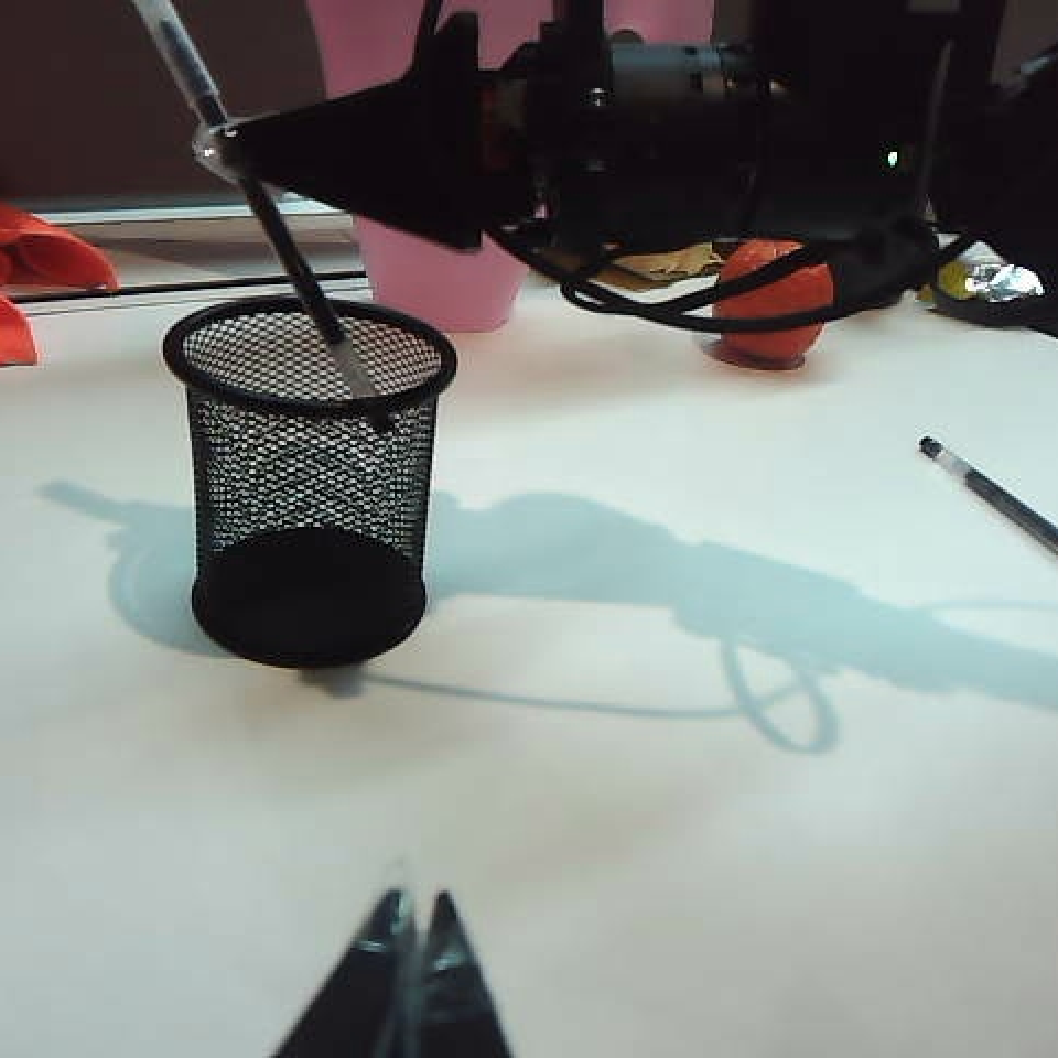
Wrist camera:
- length the pen basket please
Use cm. Digits only.
= 12.1
- What's the grasp width for the pen basket, in cm? Digits only.
= 7.5
- Measure the straight-line distance from the table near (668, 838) to the pen basket near (309, 510). Use cm. Digits only.
= 14.6
- camera to the table distance pls
Use cm. Digits only.
= 29.2
- Say the depth of the pen basket. Use cm. Digits only.
= 31.1
